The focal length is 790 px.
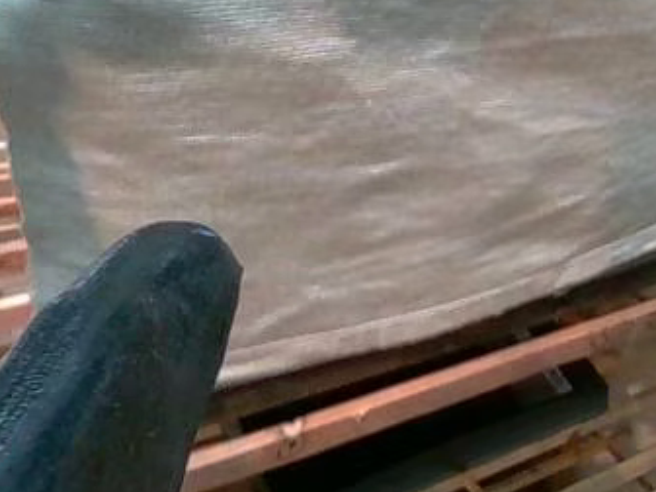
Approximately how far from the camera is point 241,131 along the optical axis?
0.778 ft

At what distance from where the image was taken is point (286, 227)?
25.8 centimetres

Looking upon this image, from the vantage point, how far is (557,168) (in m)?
0.301

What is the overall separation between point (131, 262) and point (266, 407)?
0.229 m

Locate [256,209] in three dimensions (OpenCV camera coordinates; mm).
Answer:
(-22, -12, 251)

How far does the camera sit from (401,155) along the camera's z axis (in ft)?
0.866

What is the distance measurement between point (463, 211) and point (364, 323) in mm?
55

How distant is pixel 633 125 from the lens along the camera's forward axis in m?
0.311

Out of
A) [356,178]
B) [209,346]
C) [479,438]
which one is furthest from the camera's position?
[479,438]

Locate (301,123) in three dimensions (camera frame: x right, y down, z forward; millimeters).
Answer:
(-8, -38, 243)

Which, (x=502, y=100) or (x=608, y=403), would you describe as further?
(x=608, y=403)

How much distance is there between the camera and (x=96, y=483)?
0.066m

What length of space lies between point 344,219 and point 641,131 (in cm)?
14.2

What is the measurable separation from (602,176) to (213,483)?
0.195 m

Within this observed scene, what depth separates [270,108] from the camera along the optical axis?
0.237 m

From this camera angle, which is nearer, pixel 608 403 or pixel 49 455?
pixel 49 455

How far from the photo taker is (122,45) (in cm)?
21.6

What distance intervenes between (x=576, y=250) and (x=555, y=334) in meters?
0.046

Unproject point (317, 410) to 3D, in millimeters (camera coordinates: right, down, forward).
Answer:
(-3, 66, 323)

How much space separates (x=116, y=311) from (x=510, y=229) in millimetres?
248

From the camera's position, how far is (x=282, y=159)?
0.807 ft

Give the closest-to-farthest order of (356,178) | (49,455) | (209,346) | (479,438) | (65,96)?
(49,455) < (209,346) < (65,96) < (356,178) < (479,438)

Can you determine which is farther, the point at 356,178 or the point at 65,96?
the point at 356,178
